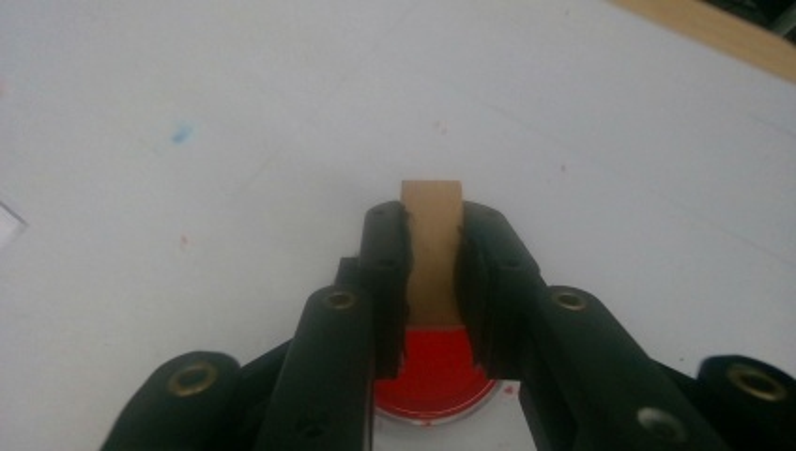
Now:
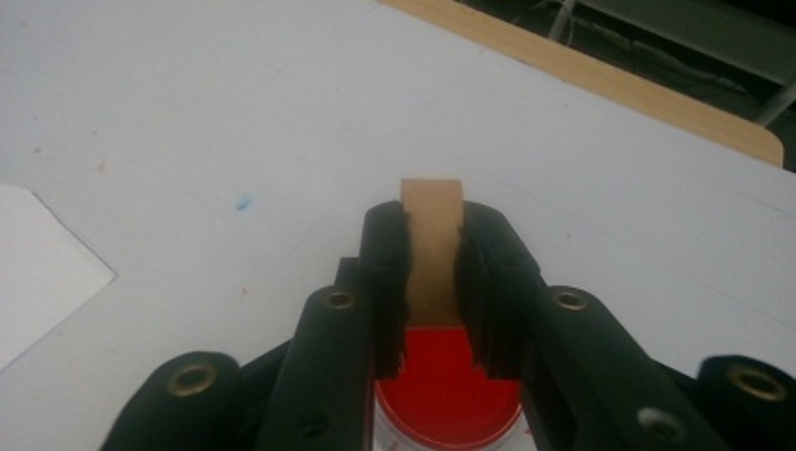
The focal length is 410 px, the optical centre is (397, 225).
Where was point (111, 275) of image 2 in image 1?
[17, 224]
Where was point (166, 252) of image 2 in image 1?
[87, 195]
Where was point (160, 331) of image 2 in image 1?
[83, 290]
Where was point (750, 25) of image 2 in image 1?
out of view
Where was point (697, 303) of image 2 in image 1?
[701, 244]
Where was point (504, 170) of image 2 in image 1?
[492, 91]
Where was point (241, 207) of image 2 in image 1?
[178, 139]
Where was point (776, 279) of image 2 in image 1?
[787, 215]
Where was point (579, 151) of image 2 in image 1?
[580, 69]
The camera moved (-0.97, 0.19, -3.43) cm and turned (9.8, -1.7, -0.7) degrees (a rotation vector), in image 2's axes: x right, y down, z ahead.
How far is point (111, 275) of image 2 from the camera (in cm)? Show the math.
Same point in image 1: (17, 224)
Lens distortion: small
With the camera's turn undone = (17, 224) rotated by (-9.8, 1.7, 0.7) degrees = (34, 289)
Shift in x = 34 - 111 = -77 px
Pixels from centre = 34 - 397 = -363 px
Depth = (focal length × move right - pixels from centre × move ahead) / shift = (410 × (-0.97) - (-363) × (-3.43)) / (-77) = (-397.7 - 1245.09) / (-77) = -1642.79 / (-77) = 21.3 cm
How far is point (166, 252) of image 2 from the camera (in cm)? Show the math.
Same point in image 1: (87, 195)
Lens distortion: small
With the camera's turn undone = (87, 195) rotated by (-9.8, 1.7, 0.7) degrees = (105, 262)
Shift in x = 105 - 166 = -61 px
Pixels from centre = 105 - 397 = -292 px
Depth = (focal length × move right - pixels from centre × move ahead) / shift = (410 × (-0.97) - (-292) × (-3.43)) / (-61) = (-397.7 - 1001.56) / (-61) = -1399.26 / (-61) = 22.9 cm
